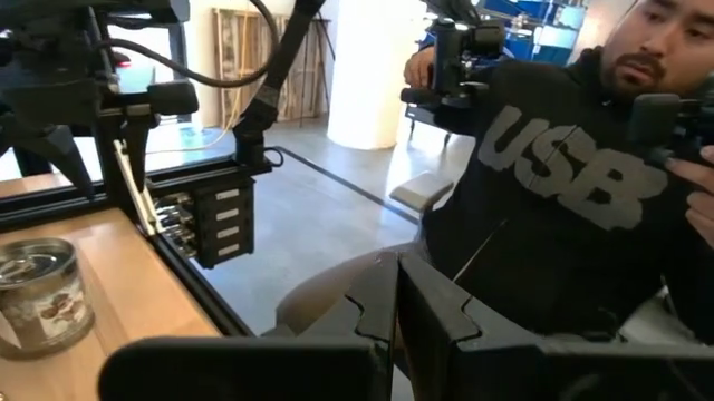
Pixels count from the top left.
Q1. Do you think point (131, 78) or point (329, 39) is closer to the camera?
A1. point (131, 78)

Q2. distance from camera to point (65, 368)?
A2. 33.7 cm

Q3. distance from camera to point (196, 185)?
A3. 66.7 cm

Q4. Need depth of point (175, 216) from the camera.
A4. 67.9 cm

